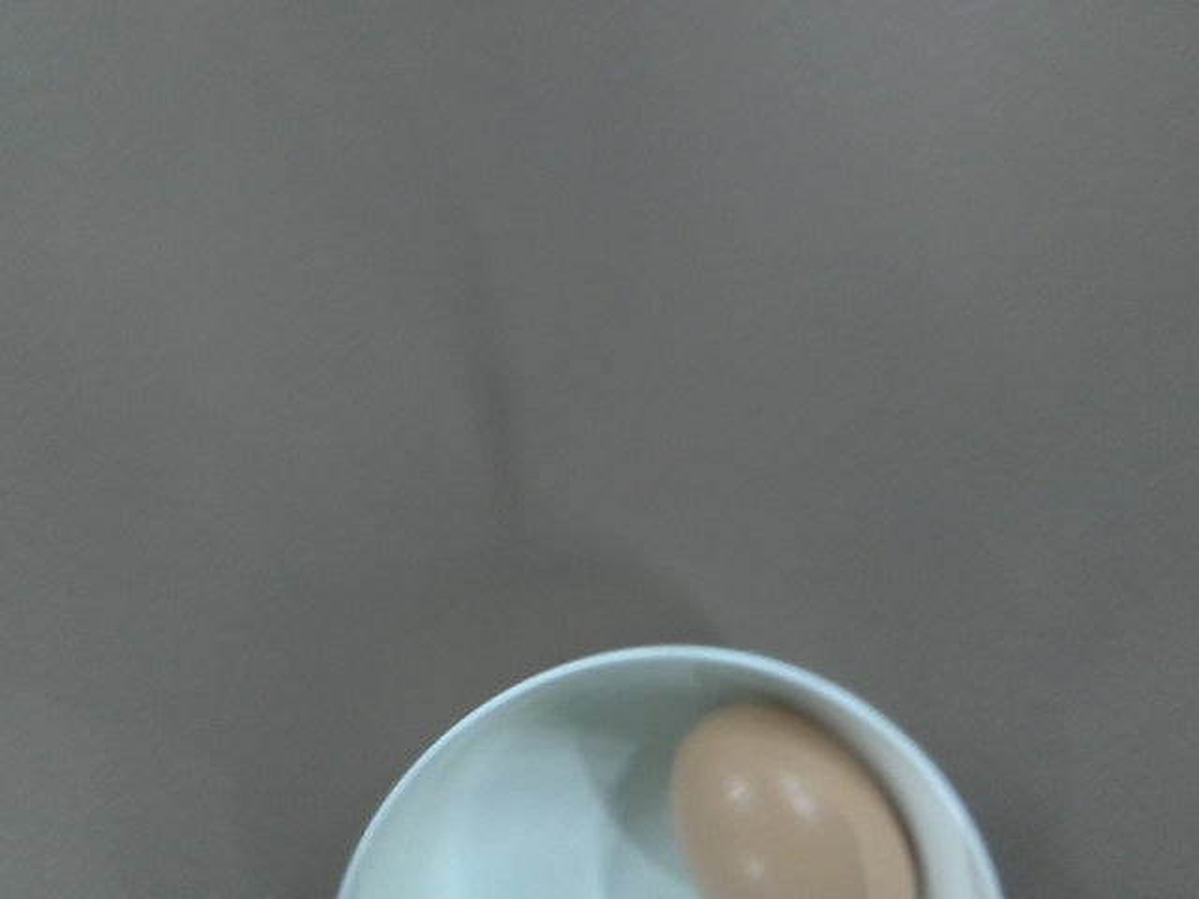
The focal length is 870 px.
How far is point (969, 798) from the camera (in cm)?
20.2
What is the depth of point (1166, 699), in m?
0.205
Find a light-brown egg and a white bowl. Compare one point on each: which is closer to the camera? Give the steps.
Light-brown egg: pixel (780, 813), depth ≈ 16.6 cm
White bowl: pixel (534, 800), depth ≈ 19.3 cm
Comparison: 16.6 < 19.3
Answer: light-brown egg
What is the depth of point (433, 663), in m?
0.199
